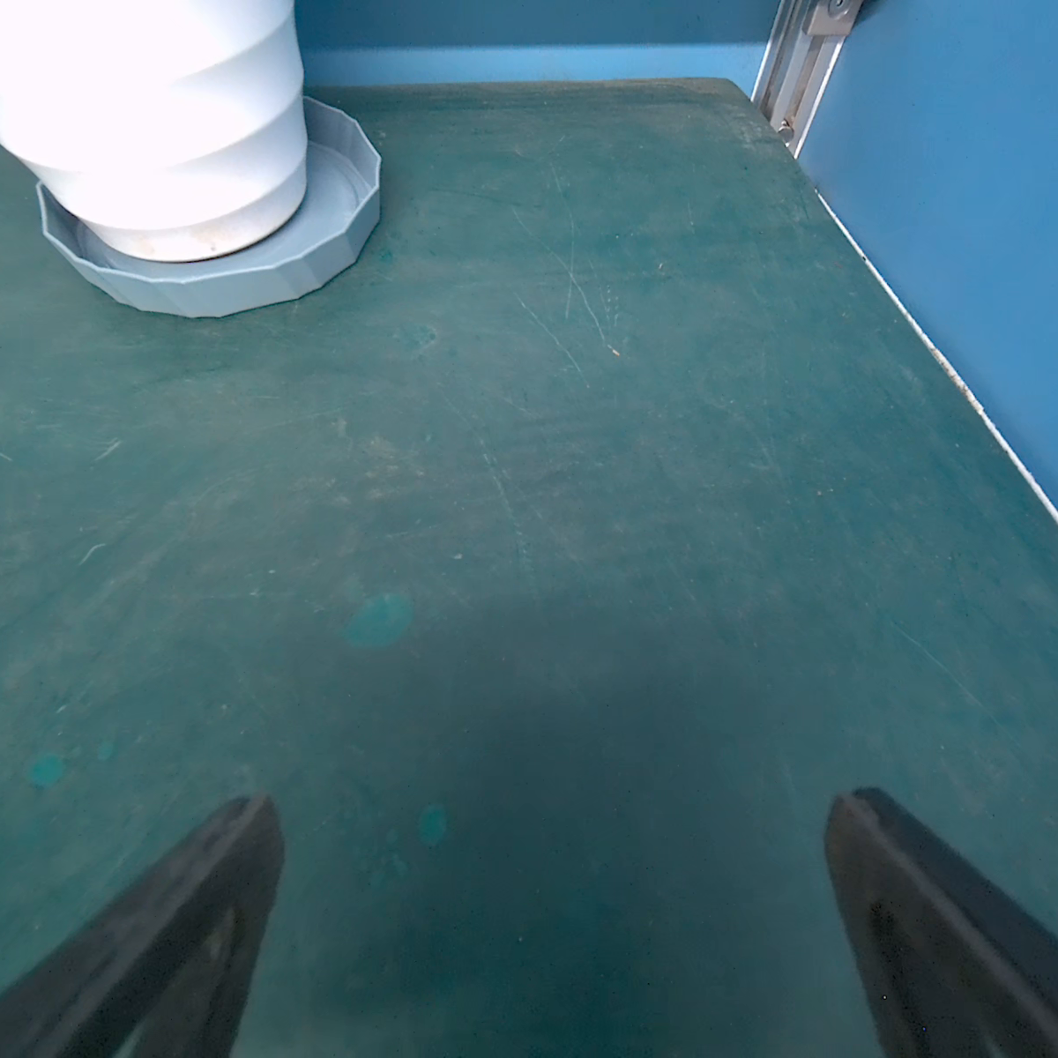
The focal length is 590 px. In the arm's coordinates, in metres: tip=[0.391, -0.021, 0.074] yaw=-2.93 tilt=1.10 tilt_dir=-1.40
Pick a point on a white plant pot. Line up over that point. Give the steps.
White plant pot: at (138, 97)
Going straight down, the gripper lands at: (536, 905)
Error right in the picture ≈ -0.128 m
Error up in the picture ≈ 0.183 m
Picture right, in the arm's axes = (cos(yaw), sin(yaw)) = (cos(-2.93), sin(-2.93)) = (-0.978, -0.210)
Picture up, in the arm's axes = (-sin(yaw), cos(yaw)) = (0.210, -0.978)
Move = error right · picture right + error up · picture up = -0.128 · (-0.978, -0.210) + 0.183 · (0.210, -0.978) = (0.164, -0.152) m
New position = tip + move = (0.391, -0.021) + (0.164, -0.152) = (0.555, -0.173) m
Distance to move = √(0.164² + (-0.152)²) = 0.224 m
Lined up before moving (within 0.02 m)? 0.224 ≥ 0.02, so no
